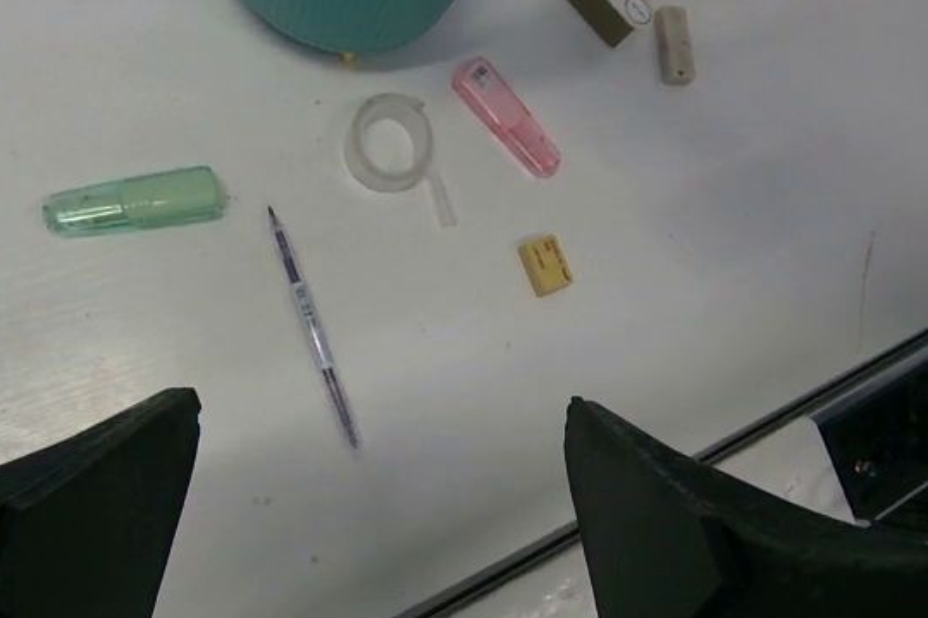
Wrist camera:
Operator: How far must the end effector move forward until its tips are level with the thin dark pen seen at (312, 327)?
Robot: 14.9 cm
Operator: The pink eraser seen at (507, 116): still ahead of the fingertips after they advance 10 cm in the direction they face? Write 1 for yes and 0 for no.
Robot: 1
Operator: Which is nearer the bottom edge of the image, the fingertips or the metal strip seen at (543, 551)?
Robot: the metal strip seen at (543, 551)
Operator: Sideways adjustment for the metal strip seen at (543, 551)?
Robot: right by 8.5 cm
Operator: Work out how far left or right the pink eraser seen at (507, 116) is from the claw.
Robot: right by 6.6 cm
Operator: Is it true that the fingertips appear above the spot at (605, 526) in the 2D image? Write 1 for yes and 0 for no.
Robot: 1
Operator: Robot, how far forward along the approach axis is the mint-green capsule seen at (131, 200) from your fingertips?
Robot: 18.0 cm
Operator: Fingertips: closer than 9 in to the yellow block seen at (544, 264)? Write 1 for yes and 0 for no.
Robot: 0
